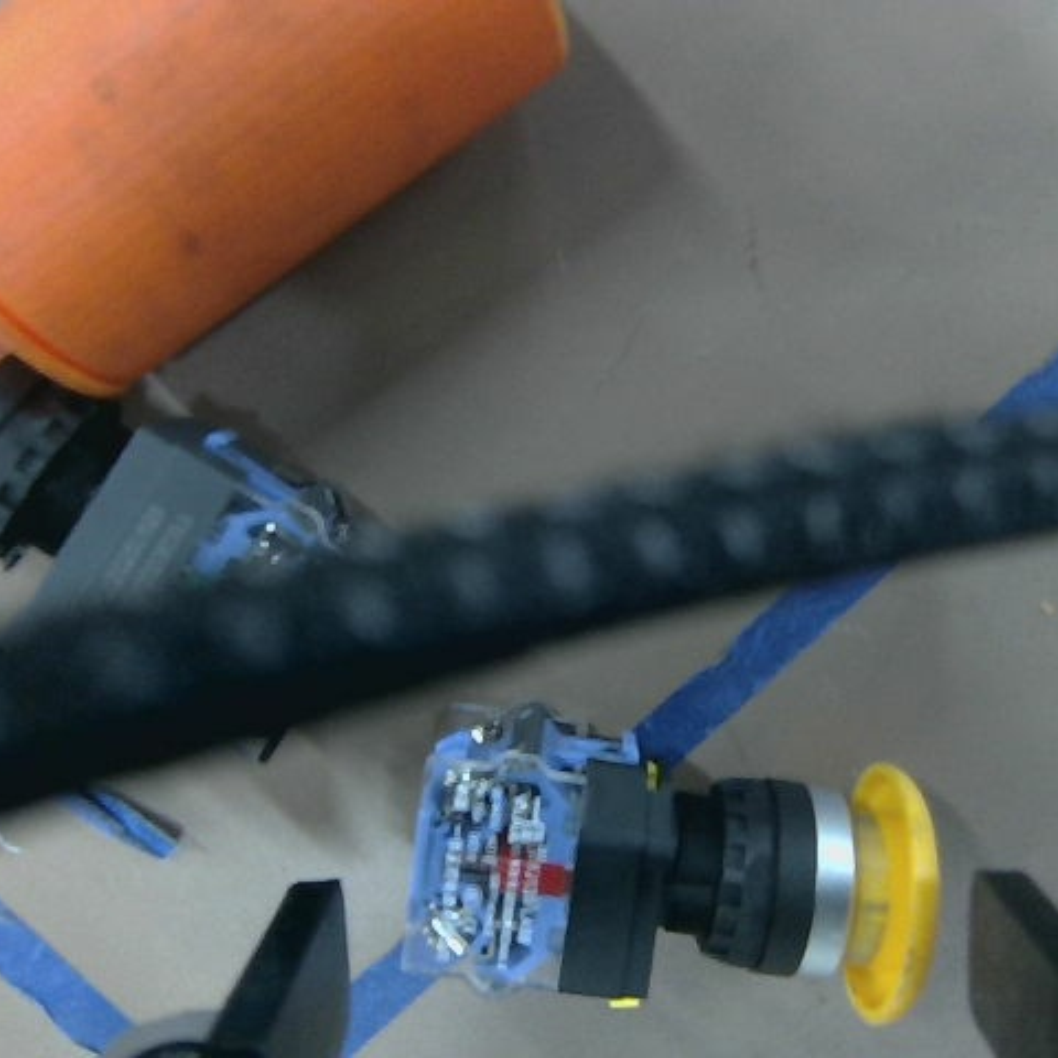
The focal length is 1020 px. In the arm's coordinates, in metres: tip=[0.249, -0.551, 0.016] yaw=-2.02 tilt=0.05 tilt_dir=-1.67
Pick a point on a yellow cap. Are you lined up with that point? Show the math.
Yellow cap: pixel (900, 865)
Going straight down, the gripper lands at: (649, 899)
Offset right in the image ≈ 0.035 m
Offset up in the image ≈ 0.009 m
Image right, in the arm's axes = (cos(yaw), sin(yaw)) = (cos(-2.02), sin(-2.02)) = (-0.434, -0.901)
Image up, in the arm's axes = (-sin(yaw), cos(yaw)) = (0.901, -0.434)
Move = offset right × image right + offset up × image up = 0.035 × (-0.434, -0.901) + 0.009 × (0.901, -0.434) = (-0.007, -0.035) m
New position = tip + move = (0.249, -0.551) + (-0.007, -0.035) = (0.242, -0.586) m
Distance to move = √((-0.007)² + (-0.035)²) = 0.036 m
Lined up (within 0.02 m)? 0.036 ≥ 0.02, so no
